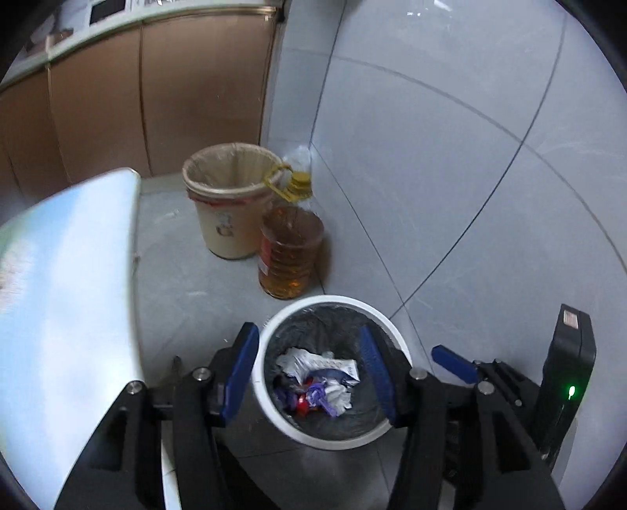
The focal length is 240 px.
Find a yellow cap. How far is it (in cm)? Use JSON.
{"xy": [301, 183], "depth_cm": 45.6}
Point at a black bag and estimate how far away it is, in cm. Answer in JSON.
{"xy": [356, 416], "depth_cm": 38.1}
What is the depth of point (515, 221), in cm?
17.3
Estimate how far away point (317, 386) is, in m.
0.417
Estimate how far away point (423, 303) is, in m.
0.325
